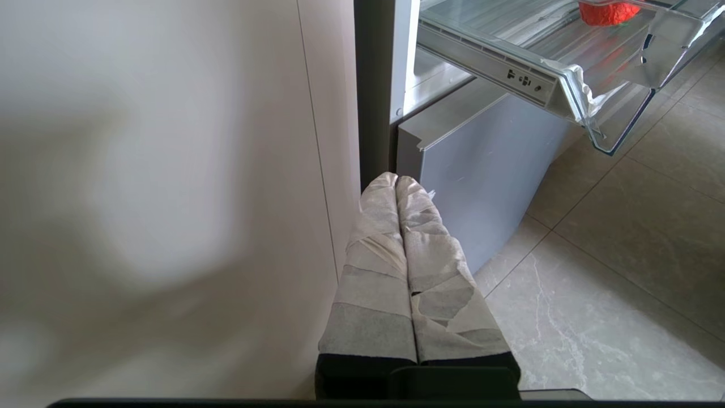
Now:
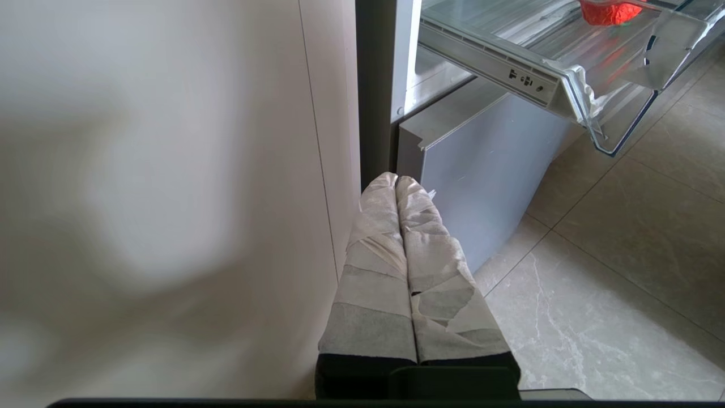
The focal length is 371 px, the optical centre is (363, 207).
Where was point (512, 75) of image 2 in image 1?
[510, 75]
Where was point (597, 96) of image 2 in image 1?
[595, 95]
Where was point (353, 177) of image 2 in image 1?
[352, 178]
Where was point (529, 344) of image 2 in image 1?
[530, 344]
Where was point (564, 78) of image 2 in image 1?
[562, 77]
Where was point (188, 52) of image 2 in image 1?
[187, 53]
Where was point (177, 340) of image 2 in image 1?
[177, 340]
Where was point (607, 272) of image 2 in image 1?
[608, 272]
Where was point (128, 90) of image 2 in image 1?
[127, 92]
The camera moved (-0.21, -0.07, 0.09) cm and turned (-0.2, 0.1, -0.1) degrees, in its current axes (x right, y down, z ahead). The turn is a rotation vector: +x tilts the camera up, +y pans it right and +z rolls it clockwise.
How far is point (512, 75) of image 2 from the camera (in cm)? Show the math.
Same point in image 1: (510, 75)
Lens distortion: small
Corrected for the turn = (510, 75) rotated by (0.2, -0.1, 0.1) degrees = (510, 74)
Parallax in x = 510 − 512 = -2 px, too small to triangulate
Depth by eye ≈ 40.6 cm
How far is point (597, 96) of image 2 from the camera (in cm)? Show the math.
Same point in image 1: (595, 95)
Lens distortion: small
Corrected for the turn = (595, 95) rotated by (0.2, -0.1, 0.1) degrees = (595, 94)
Parallax in x = 595 − 597 = -2 px, too small to triangulate
Depth by eye ≈ 42.0 cm
